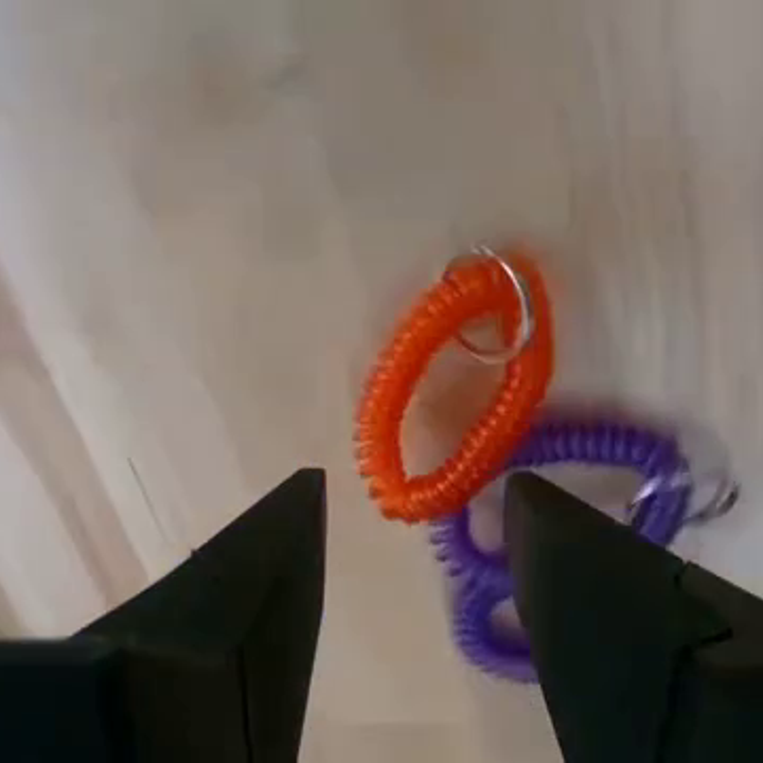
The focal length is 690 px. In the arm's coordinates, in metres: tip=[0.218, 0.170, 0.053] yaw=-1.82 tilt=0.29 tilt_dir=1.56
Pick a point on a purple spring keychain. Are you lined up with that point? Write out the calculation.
Purple spring keychain: at (598, 444)
Spot straight below the gripper: (478, 378)
Offset right in the image ≈ 0.028 m
Offset up in the image ≈ -0.012 m
Image right, in the arm's axes = (cos(yaw), sin(yaw)) = (cos(-1.82), sin(-1.82)) = (-0.247, -0.969)
Image up, in the arm's axes = (-sin(yaw), cos(yaw)) = (0.969, -0.247)
Move = offset right × image right + offset up × image up = 0.028 × (-0.247, -0.969) + (-0.012) × (0.969, -0.247) = (-0.019, -0.024) m
New position = tip + move = (0.218, 0.170) + (-0.019, -0.024) = (0.199, 0.146) m
Length of the move = √((-0.019)² + (-0.024)²) = 0.031 m
Lined up (within 0.02 m)? 0.031 ≥ 0.02, so no
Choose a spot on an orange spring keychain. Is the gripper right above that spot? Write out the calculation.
Orange spring keychain: at (450, 393)
Spot straight below the gripper: (478, 378)
Offset right in the image ≈ -0.007 m
Offset up in the image ≈ -0.005 m
Image right, in the arm's axes = (cos(yaw), sin(yaw)) = (cos(-1.82), sin(-1.82)) = (-0.247, -0.969)
Image up, in the arm's axes = (-sin(yaw), cos(yaw)) = (0.969, -0.247)
Move = offset right × image right + offset up × image up = -0.007 × (-0.247, -0.969) + (-0.005) × (0.969, -0.247) = (-0.003, 0.008) m
New position = tip + move = (0.218, 0.170) + (-0.003, 0.008) = (0.215, 0.178) m
Length of the move = √((-0.003)² + 0.008²) = 0.009 m
Lined up (within 0.02 m)? 0.009 < 0.02, so yes
